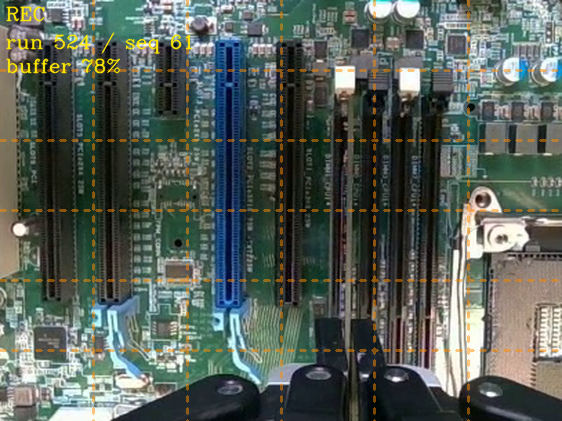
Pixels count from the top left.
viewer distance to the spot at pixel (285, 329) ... 198 mm
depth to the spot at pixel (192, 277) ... 198 mm
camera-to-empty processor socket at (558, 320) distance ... 190 mm
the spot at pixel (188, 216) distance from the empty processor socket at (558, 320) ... 137 mm
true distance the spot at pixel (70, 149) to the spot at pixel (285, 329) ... 99 mm
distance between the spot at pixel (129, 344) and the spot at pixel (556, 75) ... 176 mm
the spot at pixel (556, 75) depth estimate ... 175 mm
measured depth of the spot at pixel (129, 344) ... 202 mm
